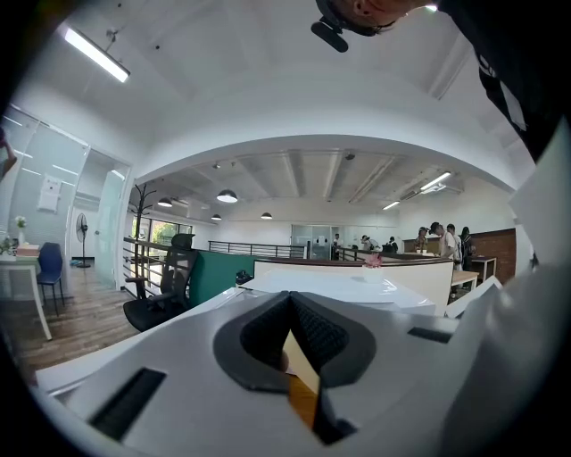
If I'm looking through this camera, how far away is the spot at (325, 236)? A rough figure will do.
The depth is 487cm.
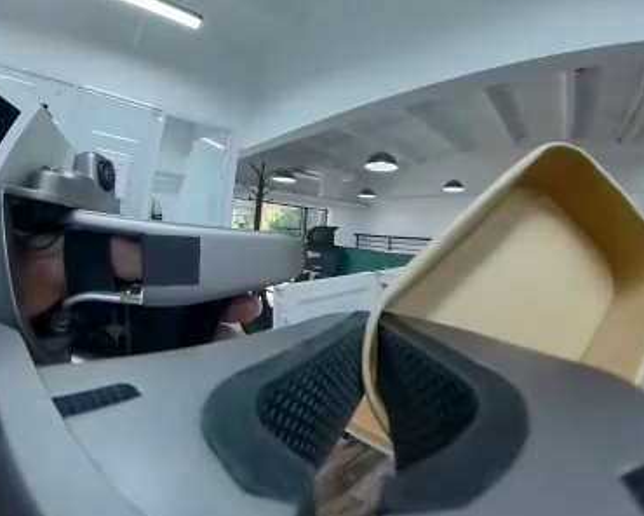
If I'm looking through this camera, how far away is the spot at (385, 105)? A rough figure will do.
The depth is 174cm.
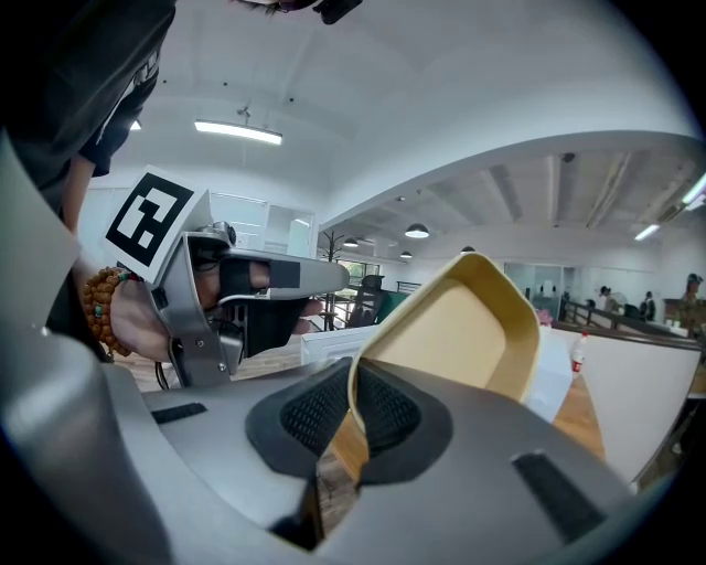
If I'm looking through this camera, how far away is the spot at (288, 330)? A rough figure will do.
The depth is 16cm.
